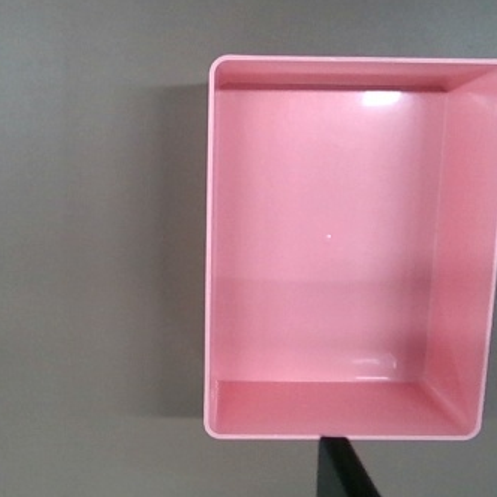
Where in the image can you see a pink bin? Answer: x=339, y=249
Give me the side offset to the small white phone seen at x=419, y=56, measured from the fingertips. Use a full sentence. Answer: I can't see the small white phone here.
